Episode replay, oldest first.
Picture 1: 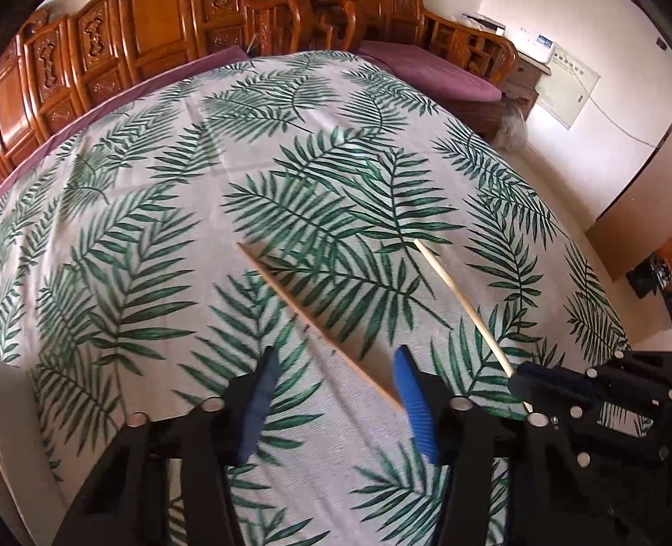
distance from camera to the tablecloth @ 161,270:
15.5cm
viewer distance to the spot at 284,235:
17.6cm
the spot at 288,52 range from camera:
46.1cm
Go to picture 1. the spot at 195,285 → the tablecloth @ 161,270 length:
3.1cm
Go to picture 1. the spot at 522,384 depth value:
11.7cm
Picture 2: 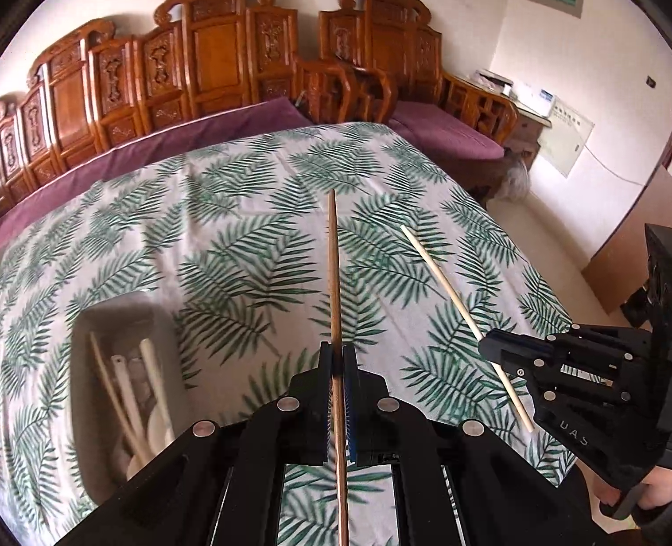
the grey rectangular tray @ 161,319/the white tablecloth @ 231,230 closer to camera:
The grey rectangular tray
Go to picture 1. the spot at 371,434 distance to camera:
12.2cm
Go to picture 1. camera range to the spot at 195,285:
15.3cm
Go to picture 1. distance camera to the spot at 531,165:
121.2cm
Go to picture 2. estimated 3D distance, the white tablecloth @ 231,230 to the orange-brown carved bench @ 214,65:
97.5cm
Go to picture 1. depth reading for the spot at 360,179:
20.8cm
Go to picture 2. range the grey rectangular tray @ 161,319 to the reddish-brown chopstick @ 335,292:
18.6cm
